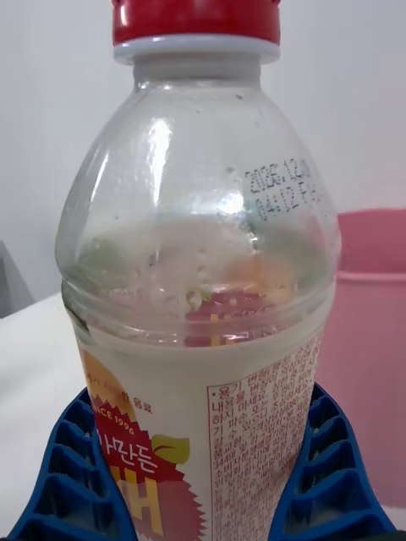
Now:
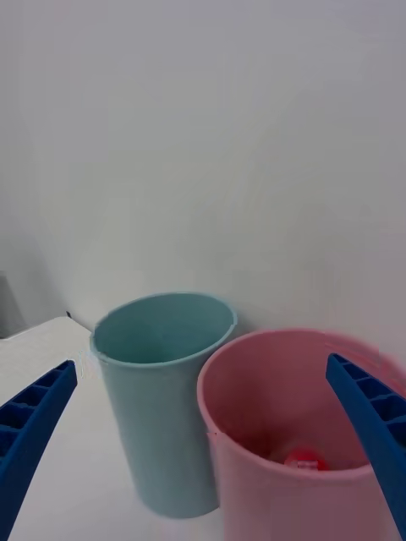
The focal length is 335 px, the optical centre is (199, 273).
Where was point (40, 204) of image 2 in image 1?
[51, 172]
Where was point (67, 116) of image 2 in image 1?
[79, 64]
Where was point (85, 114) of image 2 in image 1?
[101, 56]
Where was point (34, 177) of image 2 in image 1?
[43, 144]
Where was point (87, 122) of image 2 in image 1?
[103, 65]
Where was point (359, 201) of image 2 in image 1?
out of view
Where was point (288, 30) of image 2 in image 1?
out of view
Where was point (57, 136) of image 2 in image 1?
[68, 90]
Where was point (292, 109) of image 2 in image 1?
out of view
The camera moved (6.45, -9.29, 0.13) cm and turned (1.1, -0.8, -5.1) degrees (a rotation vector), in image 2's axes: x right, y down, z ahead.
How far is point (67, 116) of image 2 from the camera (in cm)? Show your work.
Same point in image 1: (79, 64)
Lens distortion: small
With the camera's turn undone = (79, 64) rotated by (-1.1, 0.8, 5.1) degrees = (104, 64)
Shift in y = 64 - 116 = -52 px
Pixels from centre = 64 - 273 = -209 px
Depth = (focal length * move down - pixels from centre * move ahead) / shift = (335 * (-9.29) - (-209) * 0.13) / (-52) = (-3112.15 - (-27.17)) / (-52) = -3084.98 / (-52) = 59.3 cm
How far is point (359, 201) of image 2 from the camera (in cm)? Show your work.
Same point in image 1: out of view, so can't triangulate
Depth by eye ~ 27.9 cm
